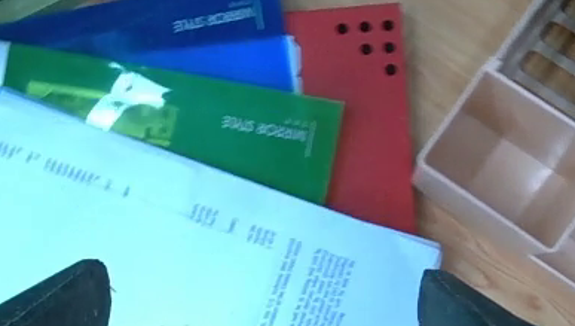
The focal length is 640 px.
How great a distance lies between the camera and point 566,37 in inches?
16.68

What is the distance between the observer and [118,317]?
0.398 meters

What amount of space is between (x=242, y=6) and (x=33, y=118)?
0.154m

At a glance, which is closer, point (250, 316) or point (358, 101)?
point (250, 316)

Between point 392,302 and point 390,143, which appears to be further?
point 390,143

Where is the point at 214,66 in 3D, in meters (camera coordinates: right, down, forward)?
(-0.048, -0.063, 0.424)

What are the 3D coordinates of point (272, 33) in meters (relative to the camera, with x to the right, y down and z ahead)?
(-0.010, -0.084, 0.422)

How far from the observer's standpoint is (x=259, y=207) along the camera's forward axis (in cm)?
39.5

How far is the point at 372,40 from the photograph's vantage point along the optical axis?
42.3 centimetres

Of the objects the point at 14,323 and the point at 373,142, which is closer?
the point at 14,323

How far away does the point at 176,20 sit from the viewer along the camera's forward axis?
42.8 centimetres

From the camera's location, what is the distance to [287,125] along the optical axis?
1.320 feet

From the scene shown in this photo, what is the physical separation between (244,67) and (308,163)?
0.078m

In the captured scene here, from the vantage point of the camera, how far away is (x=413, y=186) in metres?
0.420

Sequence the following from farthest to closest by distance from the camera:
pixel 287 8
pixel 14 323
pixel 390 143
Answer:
pixel 287 8
pixel 390 143
pixel 14 323

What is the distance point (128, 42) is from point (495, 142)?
0.250m

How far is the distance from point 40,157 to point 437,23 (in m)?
0.278

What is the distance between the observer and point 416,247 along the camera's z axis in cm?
38.2

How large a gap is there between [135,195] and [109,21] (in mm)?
121

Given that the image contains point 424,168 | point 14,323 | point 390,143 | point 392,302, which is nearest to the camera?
point 14,323

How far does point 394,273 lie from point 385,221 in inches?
1.43

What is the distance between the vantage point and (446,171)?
1.324 ft

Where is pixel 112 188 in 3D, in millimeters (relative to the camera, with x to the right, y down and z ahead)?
(-111, 16, 406)
